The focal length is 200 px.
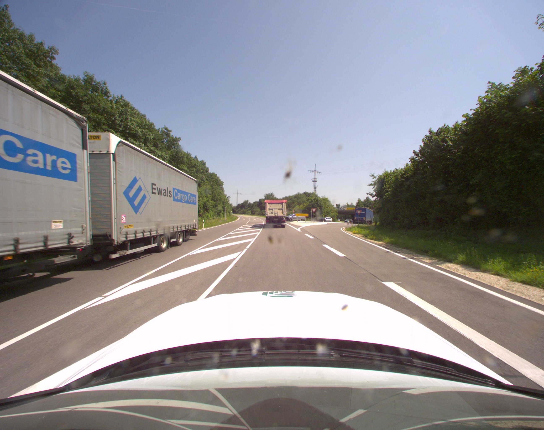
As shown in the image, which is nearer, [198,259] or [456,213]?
[198,259]

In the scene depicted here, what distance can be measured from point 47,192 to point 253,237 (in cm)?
1062

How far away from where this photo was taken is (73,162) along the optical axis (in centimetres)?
474

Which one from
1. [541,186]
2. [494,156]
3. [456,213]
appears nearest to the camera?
[541,186]

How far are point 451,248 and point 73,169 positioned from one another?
11.8 m

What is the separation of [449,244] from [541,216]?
3.81 m

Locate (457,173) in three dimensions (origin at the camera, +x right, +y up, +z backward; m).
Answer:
(10.50, 2.28, -11.75)

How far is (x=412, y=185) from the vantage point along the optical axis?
53.8 feet

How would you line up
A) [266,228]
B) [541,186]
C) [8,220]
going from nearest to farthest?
[8,220]
[541,186]
[266,228]

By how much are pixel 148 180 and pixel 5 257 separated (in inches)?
181

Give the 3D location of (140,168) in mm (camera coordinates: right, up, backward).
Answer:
(-4856, 1604, -7301)

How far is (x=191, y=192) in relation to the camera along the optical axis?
12.7 m

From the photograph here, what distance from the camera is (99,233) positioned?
17.6ft

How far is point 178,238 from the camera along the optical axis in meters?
10.5

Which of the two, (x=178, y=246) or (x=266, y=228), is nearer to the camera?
(x=178, y=246)

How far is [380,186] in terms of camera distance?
25.4 m

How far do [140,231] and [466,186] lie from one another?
56.2 ft

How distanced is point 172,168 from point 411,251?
11524 millimetres

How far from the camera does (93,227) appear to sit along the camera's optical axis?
538cm

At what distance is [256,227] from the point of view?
83.2 ft

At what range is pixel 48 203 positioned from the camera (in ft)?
13.6

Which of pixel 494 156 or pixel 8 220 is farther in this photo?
pixel 494 156

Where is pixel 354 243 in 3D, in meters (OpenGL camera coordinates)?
(4.11, -1.56, -10.64)
